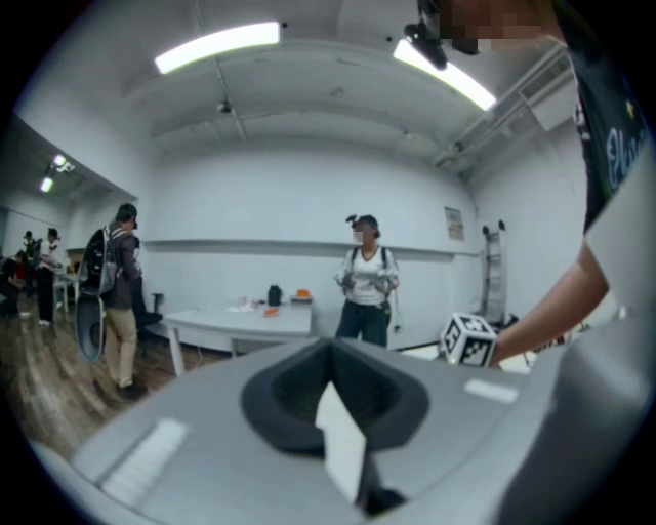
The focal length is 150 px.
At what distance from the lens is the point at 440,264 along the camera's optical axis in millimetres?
2102

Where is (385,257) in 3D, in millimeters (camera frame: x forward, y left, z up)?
(1248, -477, 41)

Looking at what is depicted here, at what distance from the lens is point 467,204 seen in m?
2.22

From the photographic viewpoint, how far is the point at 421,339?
6.569 ft

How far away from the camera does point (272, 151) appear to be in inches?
71.42

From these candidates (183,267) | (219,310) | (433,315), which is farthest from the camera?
(433,315)

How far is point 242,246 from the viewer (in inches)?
69.76

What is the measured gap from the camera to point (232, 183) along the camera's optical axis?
1710mm

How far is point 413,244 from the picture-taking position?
1.95m

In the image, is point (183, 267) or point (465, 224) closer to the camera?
point (183, 267)

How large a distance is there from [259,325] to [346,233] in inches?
54.67

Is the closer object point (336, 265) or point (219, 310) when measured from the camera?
point (219, 310)

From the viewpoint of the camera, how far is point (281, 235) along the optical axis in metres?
1.74

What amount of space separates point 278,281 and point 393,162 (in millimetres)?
2395

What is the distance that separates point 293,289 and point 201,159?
2395 mm

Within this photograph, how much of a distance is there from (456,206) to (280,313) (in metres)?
3.12

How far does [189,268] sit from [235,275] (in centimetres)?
71.6

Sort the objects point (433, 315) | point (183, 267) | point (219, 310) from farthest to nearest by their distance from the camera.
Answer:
1. point (433, 315)
2. point (183, 267)
3. point (219, 310)

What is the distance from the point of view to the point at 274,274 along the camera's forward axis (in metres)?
1.79

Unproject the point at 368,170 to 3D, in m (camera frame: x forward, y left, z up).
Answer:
(1.964, -0.561, 1.302)

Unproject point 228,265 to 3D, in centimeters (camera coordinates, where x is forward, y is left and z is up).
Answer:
(172.9, 125.2, -2.9)

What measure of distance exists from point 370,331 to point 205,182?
2.72m
